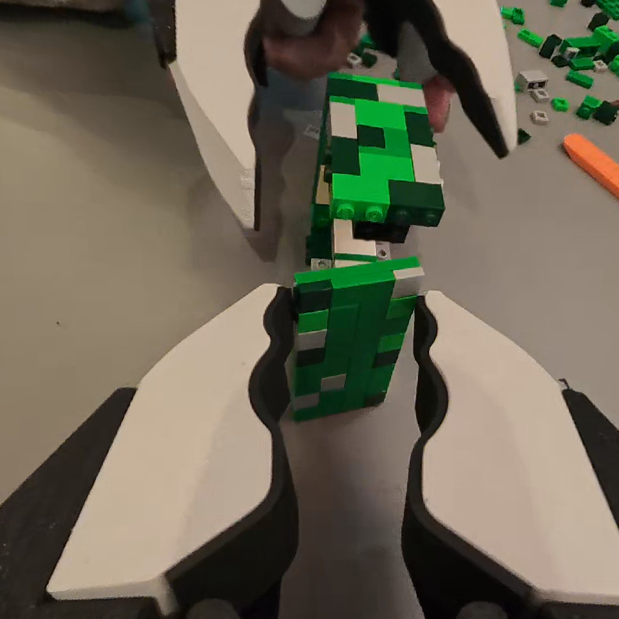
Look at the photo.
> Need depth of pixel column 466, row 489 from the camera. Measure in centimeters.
Somewhere near 7.1 cm.
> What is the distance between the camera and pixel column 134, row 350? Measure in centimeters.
I'd say 18.2 cm.
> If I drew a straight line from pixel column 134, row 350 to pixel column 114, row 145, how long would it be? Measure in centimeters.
My estimate is 10.4 cm.
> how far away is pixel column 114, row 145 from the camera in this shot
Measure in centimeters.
It's about 23.8 cm away.
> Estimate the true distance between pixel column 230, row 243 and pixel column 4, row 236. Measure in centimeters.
Around 8.1 cm.
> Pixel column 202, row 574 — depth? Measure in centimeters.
The depth is 6.4 cm.
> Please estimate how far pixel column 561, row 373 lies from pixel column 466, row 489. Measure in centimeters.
Roughly 14.4 cm.
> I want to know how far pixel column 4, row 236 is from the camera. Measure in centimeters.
About 20.4 cm.
